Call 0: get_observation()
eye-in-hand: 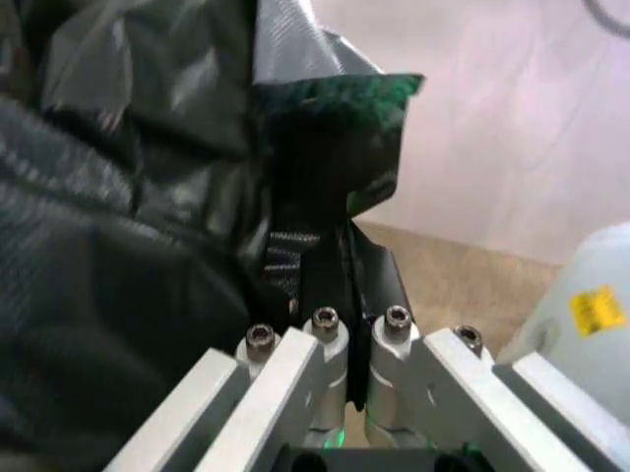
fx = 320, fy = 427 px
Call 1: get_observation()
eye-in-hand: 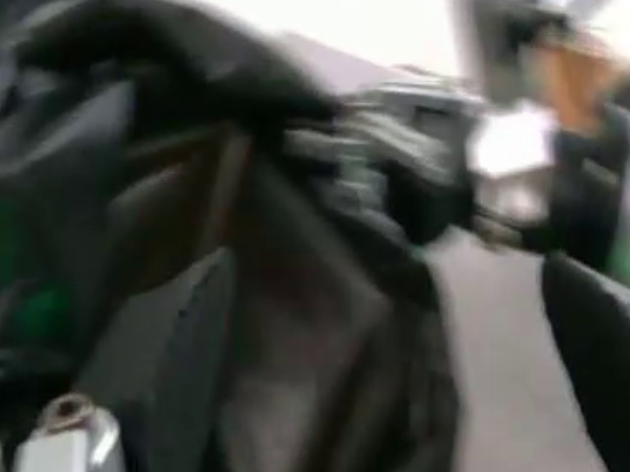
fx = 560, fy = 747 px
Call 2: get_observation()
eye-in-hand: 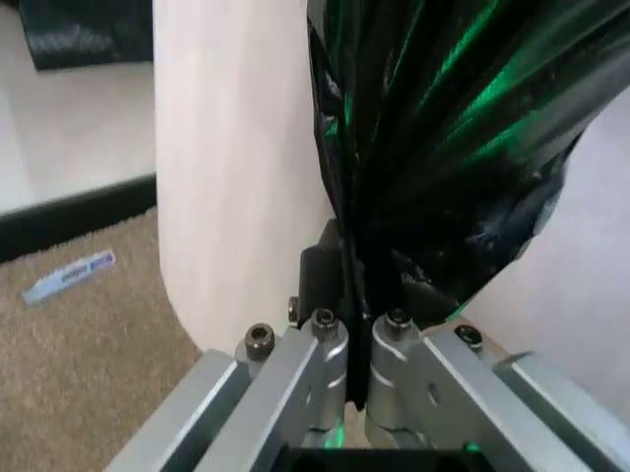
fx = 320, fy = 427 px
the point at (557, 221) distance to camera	54.6 centimeters.
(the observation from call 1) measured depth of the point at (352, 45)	76.5 centimeters.
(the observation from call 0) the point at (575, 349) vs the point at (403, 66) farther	The point at (403, 66).
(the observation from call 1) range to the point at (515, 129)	24.4 centimeters.
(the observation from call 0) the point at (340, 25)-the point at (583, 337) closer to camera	The point at (583, 337).
